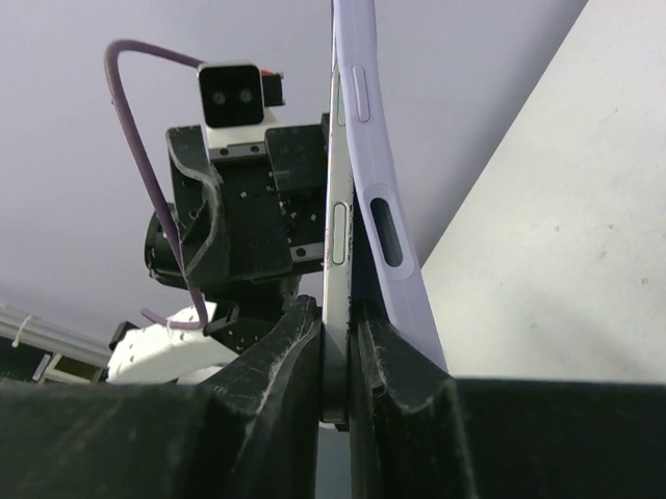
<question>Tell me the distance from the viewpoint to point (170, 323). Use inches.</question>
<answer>18.2 in.</answer>
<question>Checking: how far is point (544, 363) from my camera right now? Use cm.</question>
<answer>Its depth is about 46.4 cm.</answer>
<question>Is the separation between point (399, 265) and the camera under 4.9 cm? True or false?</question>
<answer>False.</answer>
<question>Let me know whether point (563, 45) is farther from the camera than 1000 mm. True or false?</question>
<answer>False.</answer>
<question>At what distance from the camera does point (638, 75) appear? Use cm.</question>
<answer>Maybe 50.6 cm.</answer>
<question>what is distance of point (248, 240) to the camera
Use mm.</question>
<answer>Its depth is about 267 mm.</answer>
